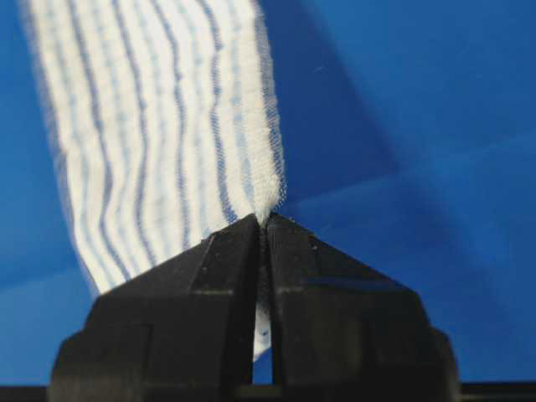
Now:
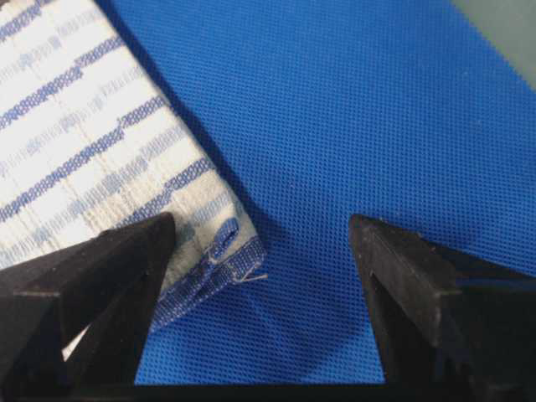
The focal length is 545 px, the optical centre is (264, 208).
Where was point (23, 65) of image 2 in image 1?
out of view
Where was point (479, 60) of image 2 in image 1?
out of view
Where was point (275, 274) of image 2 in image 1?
out of view
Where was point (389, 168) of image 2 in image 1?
out of view
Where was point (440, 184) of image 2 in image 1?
out of view
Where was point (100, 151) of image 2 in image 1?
out of view
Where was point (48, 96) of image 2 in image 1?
out of view
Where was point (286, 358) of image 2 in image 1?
out of view
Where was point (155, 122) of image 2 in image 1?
out of view
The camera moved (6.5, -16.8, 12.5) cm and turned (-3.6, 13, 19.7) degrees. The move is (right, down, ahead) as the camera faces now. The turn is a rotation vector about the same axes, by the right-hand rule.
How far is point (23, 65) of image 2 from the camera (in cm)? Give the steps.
Match in image 1: out of view, so can't triangulate
Depth by eye ≈ 19.4 cm
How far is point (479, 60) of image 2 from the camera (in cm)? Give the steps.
Match in image 1: out of view, so can't triangulate
Depth by eye ≈ 19.5 cm
